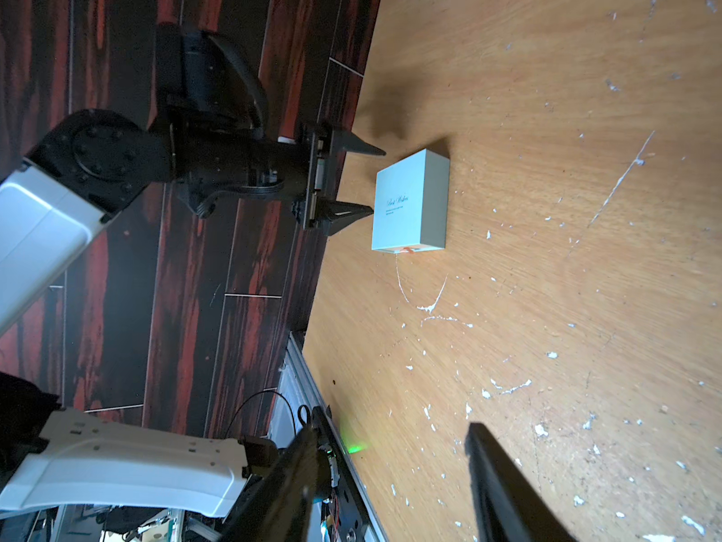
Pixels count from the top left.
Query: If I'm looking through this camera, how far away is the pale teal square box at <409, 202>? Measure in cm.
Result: Roughly 31.8 centimeters
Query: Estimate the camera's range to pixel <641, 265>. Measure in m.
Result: Roughly 0.169 meters
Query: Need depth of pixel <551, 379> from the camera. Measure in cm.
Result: Roughly 20.8 centimeters
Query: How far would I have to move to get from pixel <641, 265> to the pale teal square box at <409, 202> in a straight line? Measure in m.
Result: Roughly 0.199 meters
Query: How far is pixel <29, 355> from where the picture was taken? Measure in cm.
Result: Roughly 55.7 centimeters
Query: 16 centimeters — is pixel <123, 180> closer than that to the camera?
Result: No
